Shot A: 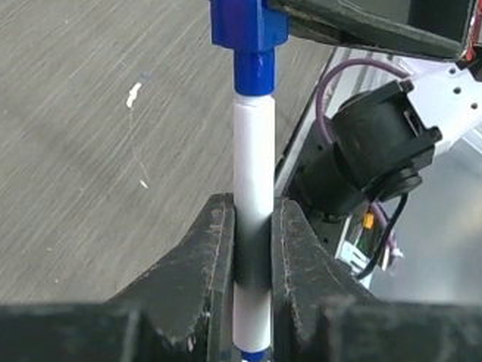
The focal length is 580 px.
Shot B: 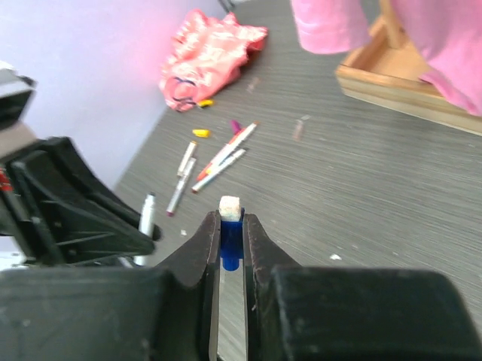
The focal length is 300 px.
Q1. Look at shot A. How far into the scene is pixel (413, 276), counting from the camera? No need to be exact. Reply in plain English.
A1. The picture puts pixel (413, 276) at a depth of 601 millimeters.

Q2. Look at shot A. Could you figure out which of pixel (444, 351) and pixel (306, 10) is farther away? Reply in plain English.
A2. Comparing how far pixel (444, 351) and pixel (306, 10) are from the camera, the farther is pixel (306, 10).

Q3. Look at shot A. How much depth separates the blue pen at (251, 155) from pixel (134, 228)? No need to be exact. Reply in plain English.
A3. Pixel (134, 228) sits deeper in the scene than the blue pen at (251, 155), by 337 millimeters.

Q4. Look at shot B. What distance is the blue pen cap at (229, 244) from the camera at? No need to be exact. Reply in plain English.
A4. Along the camera's viewing axis, the blue pen cap at (229, 244) is 136 millimeters out.

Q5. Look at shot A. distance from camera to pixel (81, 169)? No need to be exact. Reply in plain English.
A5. Judging by eye, pixel (81, 169) is 463 millimeters from the camera.

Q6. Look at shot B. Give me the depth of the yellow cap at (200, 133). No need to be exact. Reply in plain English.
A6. Measured from the camera, the yellow cap at (200, 133) is 633 millimeters away.

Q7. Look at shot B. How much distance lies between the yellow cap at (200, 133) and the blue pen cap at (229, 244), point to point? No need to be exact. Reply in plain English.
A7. The Euclidean distance from the yellow cap at (200, 133) to the blue pen cap at (229, 244) measures 521 millimeters.

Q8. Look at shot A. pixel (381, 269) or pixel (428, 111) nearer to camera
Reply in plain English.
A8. Out of pixel (381, 269) and pixel (428, 111), closest to the camera is pixel (428, 111).

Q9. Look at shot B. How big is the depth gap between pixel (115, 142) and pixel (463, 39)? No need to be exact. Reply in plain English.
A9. The range offset of pixel (115, 142) beyond pixel (463, 39) is 543 millimeters.

